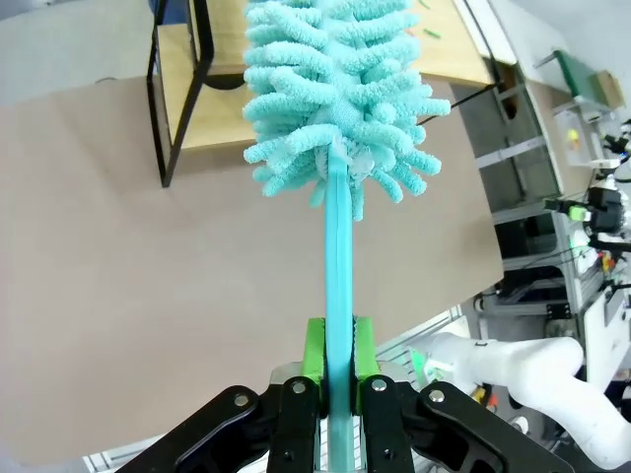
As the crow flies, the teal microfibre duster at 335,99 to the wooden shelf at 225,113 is 35.3 centimetres.
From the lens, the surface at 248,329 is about 57.6 centimetres away.
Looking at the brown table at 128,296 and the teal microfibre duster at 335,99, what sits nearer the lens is the teal microfibre duster.
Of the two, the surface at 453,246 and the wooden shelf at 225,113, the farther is the surface at 453,246.
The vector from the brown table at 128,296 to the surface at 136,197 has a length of 15.6 centimetres.
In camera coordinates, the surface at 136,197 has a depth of 51.8 centimetres.
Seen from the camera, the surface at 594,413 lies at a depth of 48.7 centimetres.
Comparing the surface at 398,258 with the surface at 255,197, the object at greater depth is the surface at 398,258.
